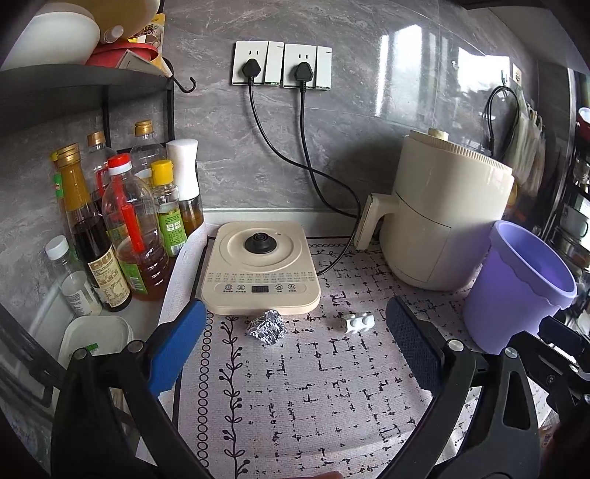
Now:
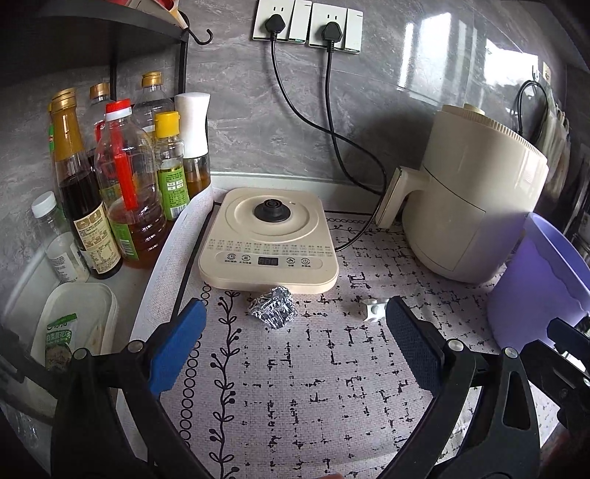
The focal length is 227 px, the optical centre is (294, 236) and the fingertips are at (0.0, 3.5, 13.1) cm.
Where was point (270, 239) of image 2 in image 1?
[260, 269]
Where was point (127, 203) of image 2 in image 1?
[135, 247]
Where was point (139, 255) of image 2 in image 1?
[148, 290]
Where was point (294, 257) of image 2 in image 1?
[282, 283]
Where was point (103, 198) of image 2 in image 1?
[110, 240]
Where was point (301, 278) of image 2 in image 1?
[289, 301]
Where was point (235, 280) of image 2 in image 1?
[234, 307]
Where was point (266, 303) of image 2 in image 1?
[261, 324]
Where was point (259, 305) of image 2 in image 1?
[255, 326]
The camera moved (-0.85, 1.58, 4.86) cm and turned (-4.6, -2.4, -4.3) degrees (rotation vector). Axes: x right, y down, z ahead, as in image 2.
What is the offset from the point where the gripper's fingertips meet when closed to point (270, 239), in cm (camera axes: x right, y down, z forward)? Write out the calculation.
Same point in image 1: (260, 269)
Lens distortion: small
Corrected for the turn = (260, 269) rotated by (4.6, 2.4, 4.3) degrees = (268, 248)
Disparity in y = 248 − 239 = 9 px, too small to triangulate
Estimated depth ≈ 30.2 cm
Right of the camera = (x − centre x) × depth ÷ focal length = (270 − 294) × 30.2 ÷ 227 = -3.2 cm
Down from the camera = (y − centre y) × depth ÷ focal length = (239 − 236) × 30.2 ÷ 227 = 0.4 cm
Offset = (right, down, depth) − fingertips = (-3.2, 0.4, 30.2) − (0.0, 3.5, 13.1) = (-3.2, -3.1, 17.1) cm
Between the fingers? no
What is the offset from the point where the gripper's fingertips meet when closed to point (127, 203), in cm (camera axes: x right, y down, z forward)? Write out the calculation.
Same point in image 1: (135, 247)
Lens distortion: too large to triangulate
Estimated depth ≈ 20.6 cm
Right of the camera ≈ -19.0 cm
Down from the camera ≈ -3.7 cm
Offset = (right, down, depth) − fingertips = (-19.0, -3.7, 20.6) − (0.0, 3.5, 13.1) = (-19.0, -7.2, 7.5) cm
Between the fingers? no
